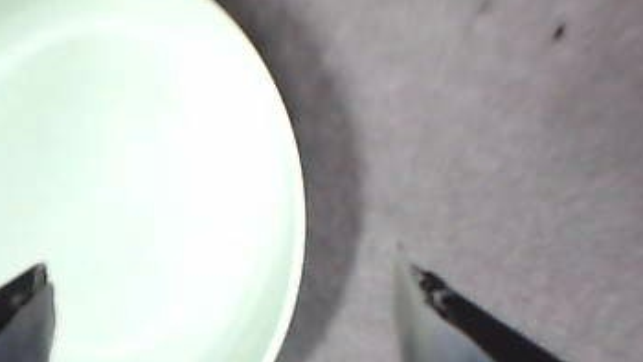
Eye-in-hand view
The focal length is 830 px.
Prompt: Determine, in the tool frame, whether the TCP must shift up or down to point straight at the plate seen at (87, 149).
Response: The gripper should go down.

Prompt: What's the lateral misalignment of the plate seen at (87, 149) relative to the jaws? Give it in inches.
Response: It comes to 2.2 in to the left.

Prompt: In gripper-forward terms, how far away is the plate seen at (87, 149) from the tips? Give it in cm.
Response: Roughly 19.0 cm ahead of the tips.

